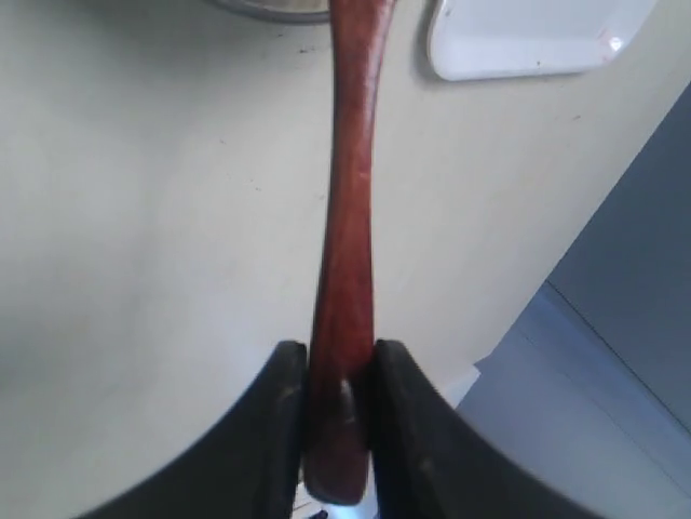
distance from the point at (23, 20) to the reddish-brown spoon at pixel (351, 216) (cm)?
12.7
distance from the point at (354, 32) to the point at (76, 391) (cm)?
27.0
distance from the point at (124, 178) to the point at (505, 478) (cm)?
19.2
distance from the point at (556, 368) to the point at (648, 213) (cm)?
35.5
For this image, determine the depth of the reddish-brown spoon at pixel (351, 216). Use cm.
10.3
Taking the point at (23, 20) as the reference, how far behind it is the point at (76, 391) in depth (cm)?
13.2
